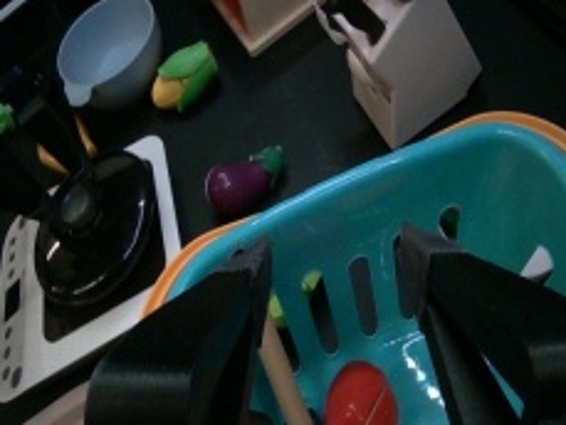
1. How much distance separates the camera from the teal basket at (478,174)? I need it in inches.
9.8 in
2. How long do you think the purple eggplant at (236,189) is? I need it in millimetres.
72 mm
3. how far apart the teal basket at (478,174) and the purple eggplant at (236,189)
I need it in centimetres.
22.2 cm
